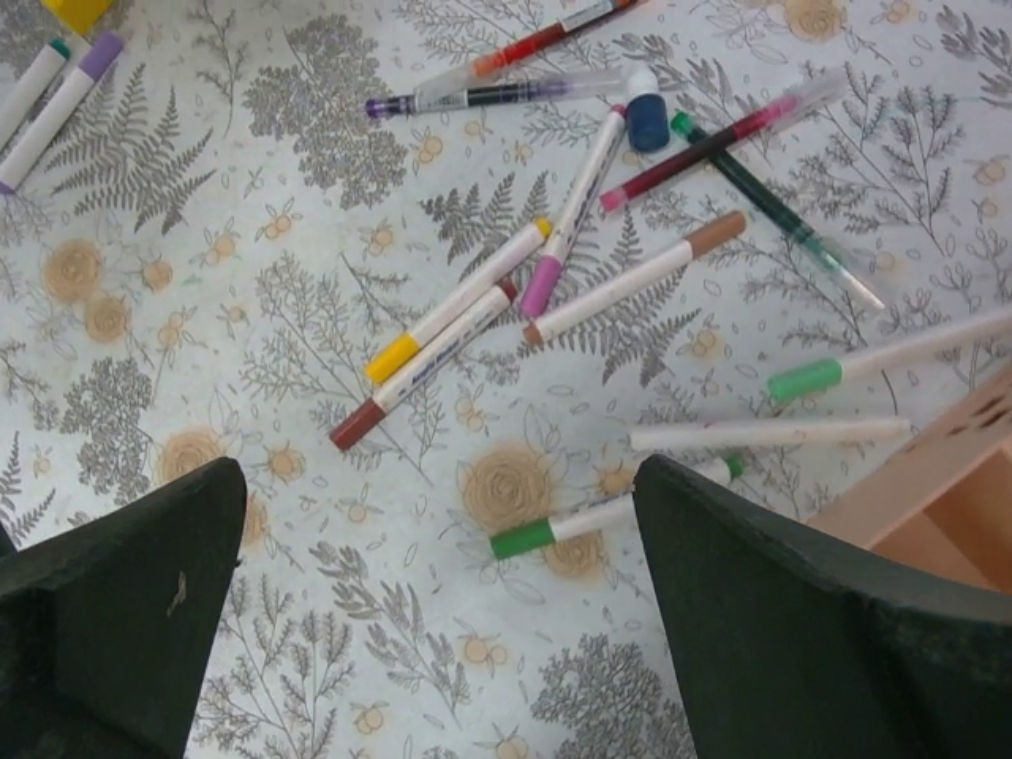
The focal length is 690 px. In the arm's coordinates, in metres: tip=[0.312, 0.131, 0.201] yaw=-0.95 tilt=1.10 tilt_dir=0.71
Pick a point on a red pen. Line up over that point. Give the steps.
Red pen: at (462, 78)
Where the gripper would land: (512, 508)
Offset right in the image ~ -0.020 m
Offset up in the image ~ 0.230 m
Image right, in the arm's axes = (cos(yaw), sin(yaw)) = (cos(-0.95), sin(-0.95)) = (0.582, -0.813)
Image up, in the arm's axes = (-sin(yaw), cos(yaw)) = (0.813, 0.582)
Move = offset right * image right + offset up * image up = -0.020 * (0.582, -0.813) + 0.230 * (0.813, 0.582) = (0.175, 0.150) m
Goal = tip + move = (0.312, 0.131) + (0.175, 0.150) = (0.487, 0.281) m
Distance to move = sqrt(0.175**2 + 0.150**2) = 0.230 m
Lined up already (within 0.02 m)? 0.230 >= 0.02, so no
